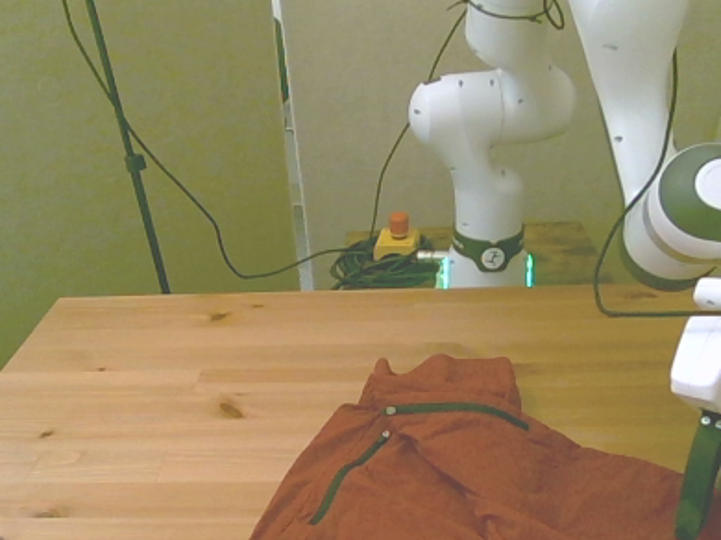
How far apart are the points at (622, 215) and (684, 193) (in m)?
0.147
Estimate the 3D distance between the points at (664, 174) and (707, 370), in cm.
17.7
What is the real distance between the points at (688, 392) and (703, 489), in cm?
8.0
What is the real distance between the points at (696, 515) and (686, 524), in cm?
1.1
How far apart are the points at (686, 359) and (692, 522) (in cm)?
13.1
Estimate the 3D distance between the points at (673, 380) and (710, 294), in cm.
7.6
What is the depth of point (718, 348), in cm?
53.5
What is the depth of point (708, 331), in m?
0.547
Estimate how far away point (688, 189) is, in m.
0.590
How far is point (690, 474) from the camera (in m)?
0.579
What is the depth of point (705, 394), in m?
0.539
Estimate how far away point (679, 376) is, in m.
0.547
